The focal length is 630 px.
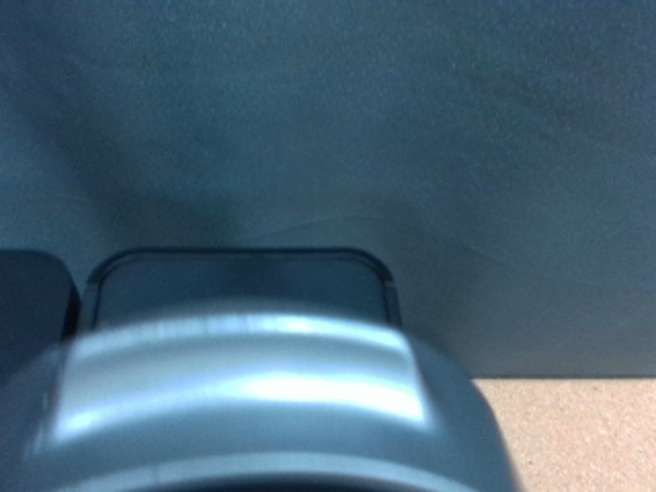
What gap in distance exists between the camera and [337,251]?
261 mm

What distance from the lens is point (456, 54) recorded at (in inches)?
11.94

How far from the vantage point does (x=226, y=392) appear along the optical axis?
8.8 cm

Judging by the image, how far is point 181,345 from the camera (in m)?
0.091

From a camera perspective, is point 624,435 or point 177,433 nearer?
point 177,433

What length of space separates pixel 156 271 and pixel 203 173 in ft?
0.404

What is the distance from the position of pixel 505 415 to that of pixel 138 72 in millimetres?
423

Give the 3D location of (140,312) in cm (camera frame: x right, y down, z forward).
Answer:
(-7.3, 2.5, 23.1)

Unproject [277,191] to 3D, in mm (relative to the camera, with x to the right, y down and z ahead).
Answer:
(-37, -33, 380)

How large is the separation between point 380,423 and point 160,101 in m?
0.260

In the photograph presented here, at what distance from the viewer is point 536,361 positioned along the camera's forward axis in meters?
0.549

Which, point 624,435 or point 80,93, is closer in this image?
point 80,93

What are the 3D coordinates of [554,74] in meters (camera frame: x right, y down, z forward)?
(0.102, -0.080, 0.297)

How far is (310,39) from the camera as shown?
298mm

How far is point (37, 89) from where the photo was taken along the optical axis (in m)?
0.319

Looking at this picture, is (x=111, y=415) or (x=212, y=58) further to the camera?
(x=212, y=58)

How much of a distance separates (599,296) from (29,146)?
1.235 feet

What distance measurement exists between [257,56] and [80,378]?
0.236 meters

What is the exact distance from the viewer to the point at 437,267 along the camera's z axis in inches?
17.64

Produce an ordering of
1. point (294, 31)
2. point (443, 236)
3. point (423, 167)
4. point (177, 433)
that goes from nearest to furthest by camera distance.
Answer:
point (177, 433) < point (294, 31) < point (423, 167) < point (443, 236)

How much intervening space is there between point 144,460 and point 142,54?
0.812ft

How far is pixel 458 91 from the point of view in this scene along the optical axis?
0.321m

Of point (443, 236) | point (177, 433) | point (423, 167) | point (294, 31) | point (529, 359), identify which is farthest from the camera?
point (529, 359)
